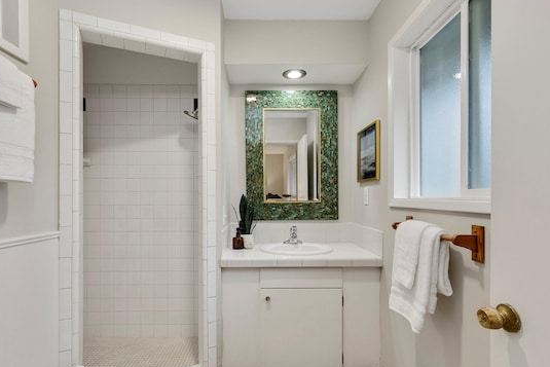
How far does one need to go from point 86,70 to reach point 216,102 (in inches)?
48.8

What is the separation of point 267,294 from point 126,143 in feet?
5.22

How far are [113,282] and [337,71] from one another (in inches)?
93.2

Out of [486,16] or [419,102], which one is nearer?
[486,16]

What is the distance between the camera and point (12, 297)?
3.59 feet

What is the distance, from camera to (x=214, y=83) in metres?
1.79

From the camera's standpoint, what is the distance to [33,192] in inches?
49.3

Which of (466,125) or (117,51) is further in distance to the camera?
(117,51)

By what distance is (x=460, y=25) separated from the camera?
1.35 metres

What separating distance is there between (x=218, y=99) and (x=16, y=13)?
3.15 ft

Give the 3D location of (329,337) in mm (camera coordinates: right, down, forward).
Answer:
(342, 978, 1830)

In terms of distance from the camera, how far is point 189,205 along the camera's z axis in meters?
2.33

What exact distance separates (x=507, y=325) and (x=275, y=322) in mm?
1427

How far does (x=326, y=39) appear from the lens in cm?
212

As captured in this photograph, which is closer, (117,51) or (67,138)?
(67,138)

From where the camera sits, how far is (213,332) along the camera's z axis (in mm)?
1712

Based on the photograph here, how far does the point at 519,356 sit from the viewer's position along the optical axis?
0.59m

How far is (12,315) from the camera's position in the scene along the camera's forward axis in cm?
109

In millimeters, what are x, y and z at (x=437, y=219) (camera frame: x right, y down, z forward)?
(708, 160, 1306)

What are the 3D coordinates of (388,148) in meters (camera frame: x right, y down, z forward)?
(0.67, -0.20, 1.77)

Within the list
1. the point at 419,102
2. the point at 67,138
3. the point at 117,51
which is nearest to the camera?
the point at 67,138

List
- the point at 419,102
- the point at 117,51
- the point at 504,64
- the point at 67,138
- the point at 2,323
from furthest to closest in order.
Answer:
the point at 117,51 → the point at 419,102 → the point at 67,138 → the point at 2,323 → the point at 504,64

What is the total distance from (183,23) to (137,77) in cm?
82
